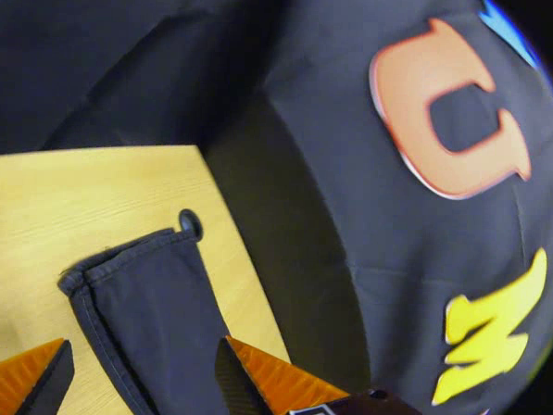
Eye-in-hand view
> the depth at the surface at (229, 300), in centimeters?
45.7 centimeters
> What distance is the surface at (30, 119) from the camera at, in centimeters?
43.9 centimeters
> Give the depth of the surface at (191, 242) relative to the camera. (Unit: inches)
15.3 inches
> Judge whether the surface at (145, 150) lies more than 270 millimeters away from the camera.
Yes
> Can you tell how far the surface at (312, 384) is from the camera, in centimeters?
10.2 centimeters
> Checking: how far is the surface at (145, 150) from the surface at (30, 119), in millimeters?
326 millimeters
